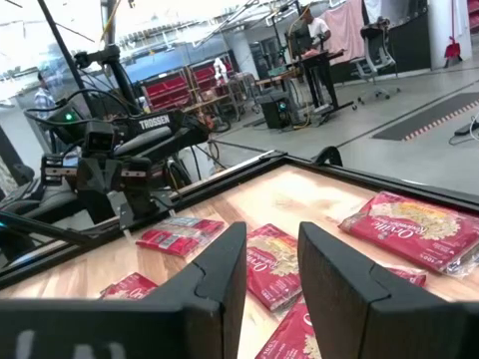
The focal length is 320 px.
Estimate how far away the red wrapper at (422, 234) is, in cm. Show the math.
Physical size: about 14.5 cm
Edges: (352, 216), (472, 247)
Size in pixels = sqrt((472 - 352)^2 + (247 - 216)^2) = 124 px
Depth = focal length * physical size / size in pixels = 320 * 14.5 / 124 = 37.4 cm
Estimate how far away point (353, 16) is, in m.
4.024
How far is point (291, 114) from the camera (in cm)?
408.8
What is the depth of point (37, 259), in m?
0.689
